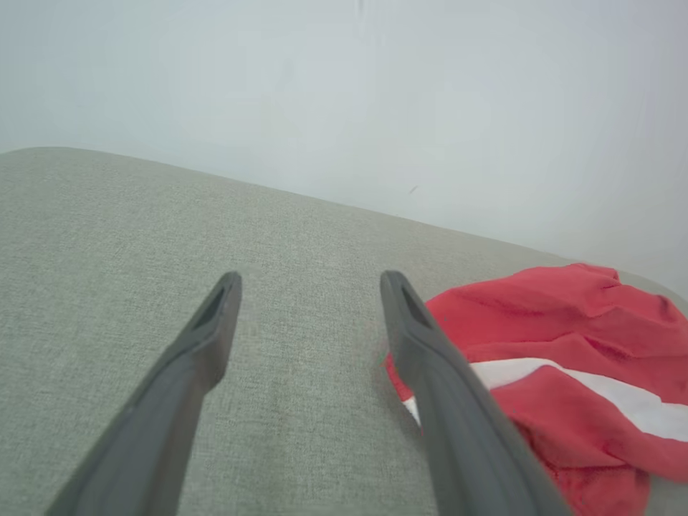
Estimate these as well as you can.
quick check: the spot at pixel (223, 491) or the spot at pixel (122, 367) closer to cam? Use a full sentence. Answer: Of the spot at pixel (223, 491) and the spot at pixel (122, 367), the camera is closer to the spot at pixel (223, 491).
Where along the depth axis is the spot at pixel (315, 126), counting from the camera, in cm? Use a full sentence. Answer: In camera coordinates, the spot at pixel (315, 126) has a depth of 59.5cm.
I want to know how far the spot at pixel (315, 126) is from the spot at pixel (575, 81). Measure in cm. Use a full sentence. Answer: distance from the spot at pixel (315, 126) to the spot at pixel (575, 81) is roughly 43.6cm
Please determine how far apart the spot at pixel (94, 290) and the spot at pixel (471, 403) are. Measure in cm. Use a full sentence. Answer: Going straight from the spot at pixel (94, 290) to the spot at pixel (471, 403) covers 24.4cm.
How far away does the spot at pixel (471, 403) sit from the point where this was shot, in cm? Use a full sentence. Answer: Relative to the camera, the spot at pixel (471, 403) sits at a depth of 6.7cm.
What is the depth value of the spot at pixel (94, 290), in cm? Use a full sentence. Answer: Seen from the camera, the spot at pixel (94, 290) lies at a depth of 21.7cm.
